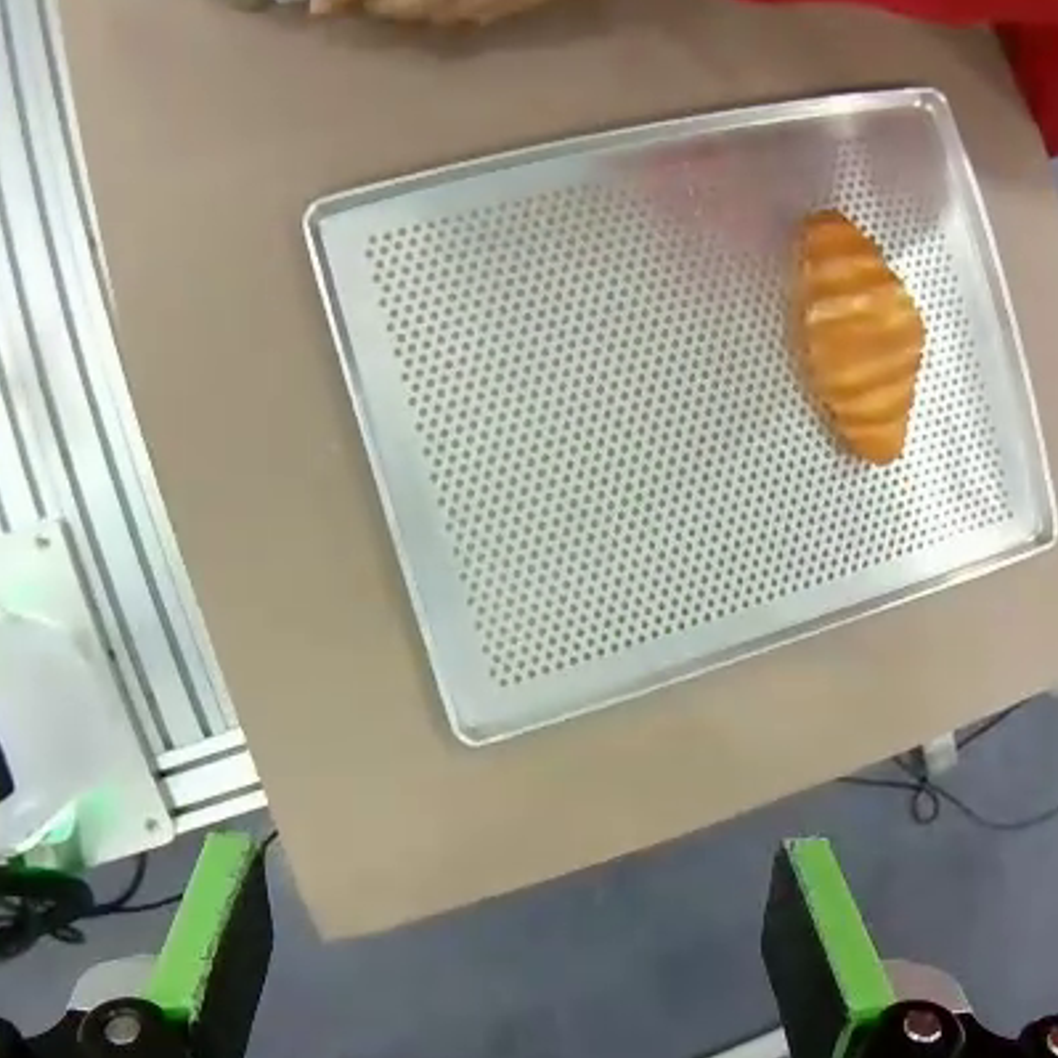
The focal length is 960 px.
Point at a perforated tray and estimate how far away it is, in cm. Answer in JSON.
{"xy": [624, 510], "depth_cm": 52.8}
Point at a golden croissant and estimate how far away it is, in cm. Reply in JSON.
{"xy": [855, 314], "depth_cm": 49.0}
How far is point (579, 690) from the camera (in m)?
0.534
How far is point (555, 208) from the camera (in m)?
0.503
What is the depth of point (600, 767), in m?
0.544
